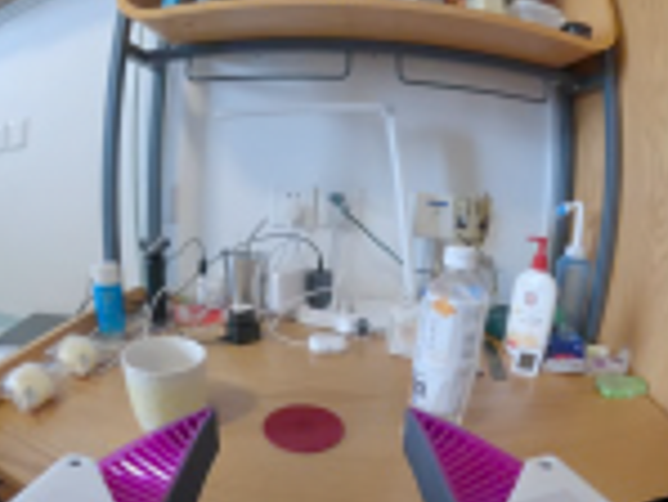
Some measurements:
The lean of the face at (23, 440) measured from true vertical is 90°.
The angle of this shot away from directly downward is 79°.
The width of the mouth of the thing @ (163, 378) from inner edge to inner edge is 85 mm.
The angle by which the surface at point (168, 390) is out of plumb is 8°.
